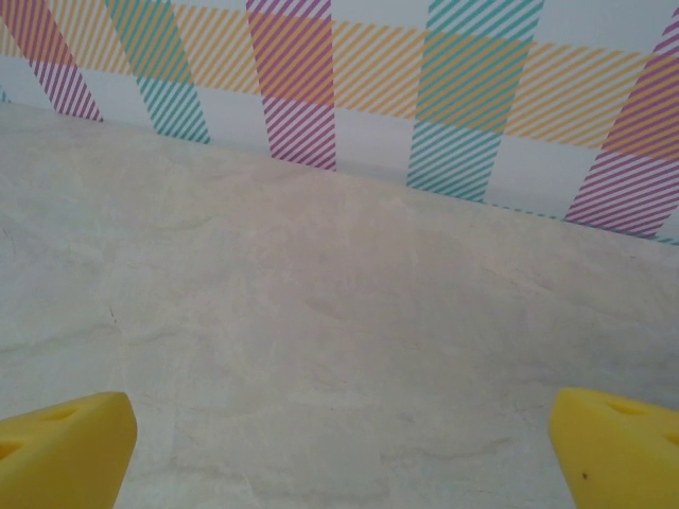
what depth is pixel x=656, y=481 at
I need it in centimetres. 6.5 cm
What's the camera's distance to the plaid backdrop wall at pixel x=318, y=74? I need it in centimetres. 42.5 cm
Length of the straight line joining the plaid backdrop wall at pixel x=318, y=74 and the pale marbled tabletop at pixel x=340, y=318? I need it in centimetres. 25.1 cm
Work out how much farther pixel x=310, y=157 lies from the camera than pixel x=458, y=106 does. I need it in centimetres. 11.0 cm
